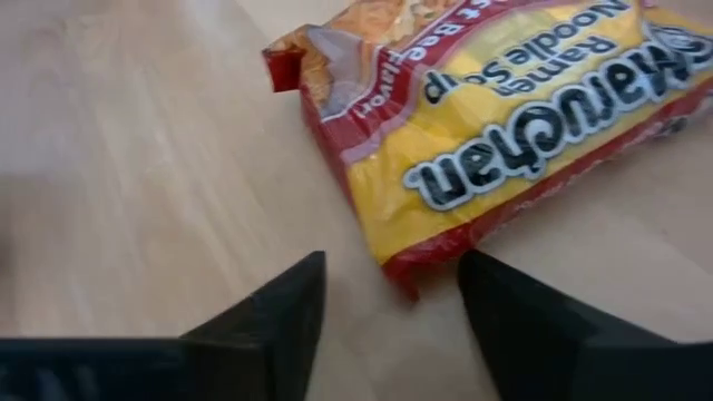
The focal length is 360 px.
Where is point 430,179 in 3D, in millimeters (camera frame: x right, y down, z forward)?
(17, -5, 87)

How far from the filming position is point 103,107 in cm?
15.8

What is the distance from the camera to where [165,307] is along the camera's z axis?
0.360 ft

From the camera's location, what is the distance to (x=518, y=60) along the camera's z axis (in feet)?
0.302

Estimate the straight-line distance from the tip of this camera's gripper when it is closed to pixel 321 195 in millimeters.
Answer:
33

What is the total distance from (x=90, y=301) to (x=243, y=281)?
0.168 ft

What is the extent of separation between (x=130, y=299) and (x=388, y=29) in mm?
115

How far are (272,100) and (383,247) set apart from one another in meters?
0.088

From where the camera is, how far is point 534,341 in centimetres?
6.9

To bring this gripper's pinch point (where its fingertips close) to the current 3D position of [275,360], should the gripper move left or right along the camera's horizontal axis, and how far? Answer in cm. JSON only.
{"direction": "left", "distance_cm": 2.5}

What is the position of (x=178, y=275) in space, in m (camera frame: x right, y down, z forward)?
(-0.057, 0.024, 0.114)

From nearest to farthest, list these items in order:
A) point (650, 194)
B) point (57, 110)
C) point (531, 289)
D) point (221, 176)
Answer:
point (531, 289), point (650, 194), point (221, 176), point (57, 110)

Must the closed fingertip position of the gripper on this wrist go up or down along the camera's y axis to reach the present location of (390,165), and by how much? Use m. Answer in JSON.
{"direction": "up", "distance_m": 0.028}

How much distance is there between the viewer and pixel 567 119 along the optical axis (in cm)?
8.6

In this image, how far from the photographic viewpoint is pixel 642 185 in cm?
10.7

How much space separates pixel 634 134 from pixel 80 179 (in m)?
0.186

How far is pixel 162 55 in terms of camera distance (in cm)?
17.0

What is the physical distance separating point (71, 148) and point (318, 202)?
11.2cm

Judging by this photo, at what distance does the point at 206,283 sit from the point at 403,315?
2.42 inches

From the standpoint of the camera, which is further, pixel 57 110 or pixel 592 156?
pixel 57 110

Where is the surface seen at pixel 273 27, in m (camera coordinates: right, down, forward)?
(-0.039, -0.082, 0.167)

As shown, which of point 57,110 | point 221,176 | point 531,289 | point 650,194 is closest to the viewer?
point 531,289

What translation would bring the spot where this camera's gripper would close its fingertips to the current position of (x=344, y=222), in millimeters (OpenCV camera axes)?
(-15, -12, 6)

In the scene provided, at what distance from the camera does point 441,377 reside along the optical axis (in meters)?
0.091

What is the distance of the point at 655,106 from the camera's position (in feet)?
0.290

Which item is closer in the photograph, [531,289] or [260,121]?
[531,289]

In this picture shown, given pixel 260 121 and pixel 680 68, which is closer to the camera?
pixel 680 68
